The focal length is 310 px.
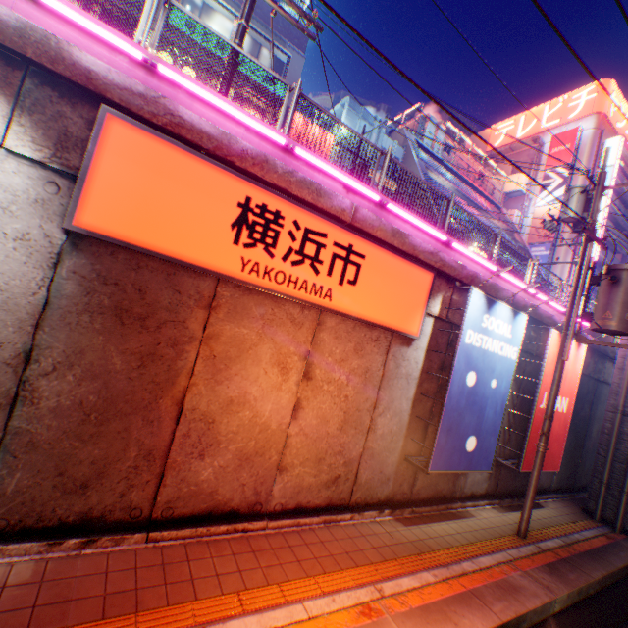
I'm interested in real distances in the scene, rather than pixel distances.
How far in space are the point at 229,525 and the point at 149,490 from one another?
1.51 meters

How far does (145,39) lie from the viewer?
4.80 metres

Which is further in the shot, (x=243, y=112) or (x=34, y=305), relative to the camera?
(x=243, y=112)

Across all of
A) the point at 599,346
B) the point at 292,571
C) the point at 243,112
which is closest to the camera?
the point at 292,571

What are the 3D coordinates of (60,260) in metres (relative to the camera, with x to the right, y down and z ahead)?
(-3.27, -0.69, 4.05)

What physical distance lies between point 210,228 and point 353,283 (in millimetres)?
2866

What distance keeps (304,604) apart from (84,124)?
7091mm

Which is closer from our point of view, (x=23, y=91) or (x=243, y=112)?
(x=23, y=91)

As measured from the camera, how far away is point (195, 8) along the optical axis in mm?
14688

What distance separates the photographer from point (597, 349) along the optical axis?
40.9 ft

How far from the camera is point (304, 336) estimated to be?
5.96 m

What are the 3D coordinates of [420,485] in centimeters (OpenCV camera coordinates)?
(273, 439, 805)

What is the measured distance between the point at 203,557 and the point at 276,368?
303cm

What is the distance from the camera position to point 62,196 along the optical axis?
13.1 ft

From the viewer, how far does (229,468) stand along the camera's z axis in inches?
214

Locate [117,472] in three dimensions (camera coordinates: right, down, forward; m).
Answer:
(-2.88, 2.32, 4.59)

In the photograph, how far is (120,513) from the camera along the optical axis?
4660mm

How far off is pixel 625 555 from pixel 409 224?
35.7 ft

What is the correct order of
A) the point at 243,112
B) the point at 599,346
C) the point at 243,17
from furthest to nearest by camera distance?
the point at 599,346
the point at 243,17
the point at 243,112

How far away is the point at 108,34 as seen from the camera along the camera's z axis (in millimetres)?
4172

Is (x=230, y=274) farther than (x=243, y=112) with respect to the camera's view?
No

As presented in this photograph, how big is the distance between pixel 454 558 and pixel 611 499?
863 cm

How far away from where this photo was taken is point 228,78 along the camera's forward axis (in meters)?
6.11
